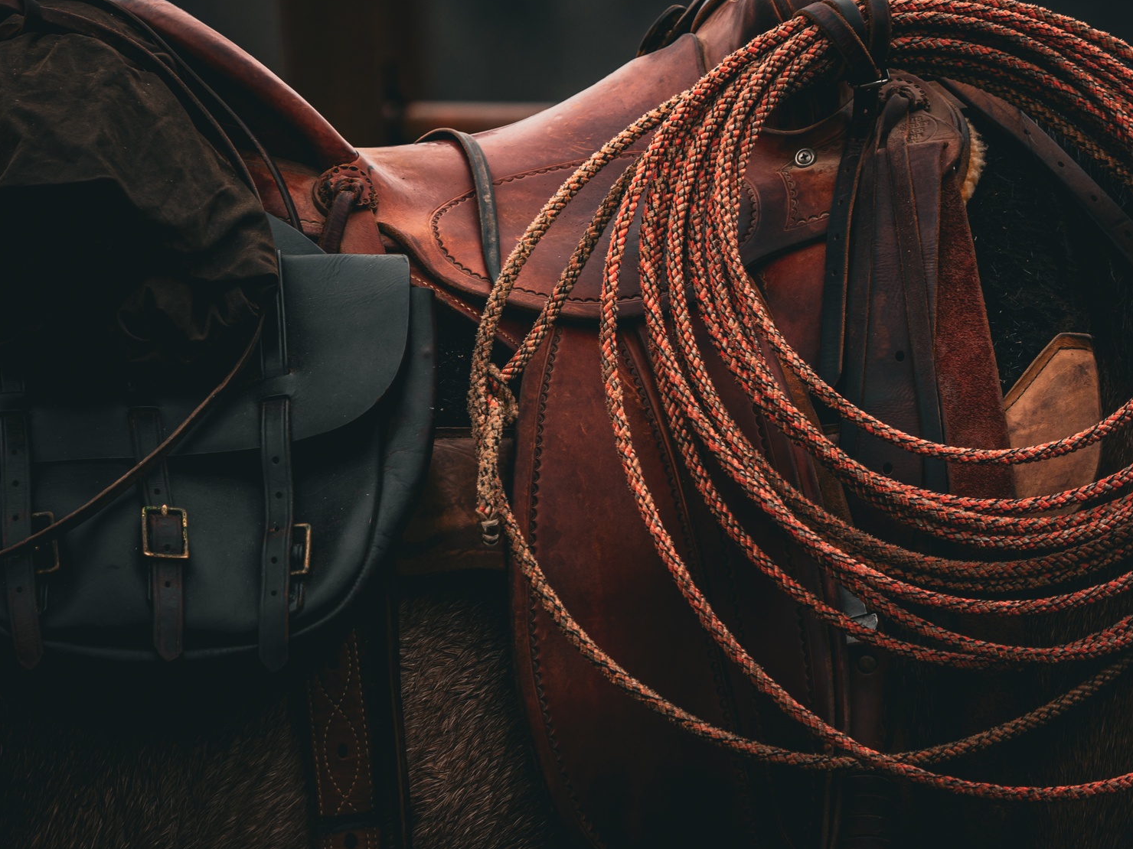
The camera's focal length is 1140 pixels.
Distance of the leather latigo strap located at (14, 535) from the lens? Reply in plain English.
From the lens, the leather latigo strap located at (14, 535) is about 65.0 centimetres away.

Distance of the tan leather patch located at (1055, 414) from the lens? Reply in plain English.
From the lens, the tan leather patch located at (1055, 414) is about 77.2 centimetres away.

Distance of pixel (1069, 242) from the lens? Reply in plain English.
From the lens, pixel (1069, 242) is about 82.0 centimetres away.

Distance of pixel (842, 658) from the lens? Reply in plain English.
From the lens, pixel (842, 658) is about 71.8 centimetres away.

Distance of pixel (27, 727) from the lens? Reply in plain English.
From the lens, pixel (27, 727) is about 69.8 centimetres away.

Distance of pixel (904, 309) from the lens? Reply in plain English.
From the lens, pixel (904, 309) is about 74.7 centimetres away.

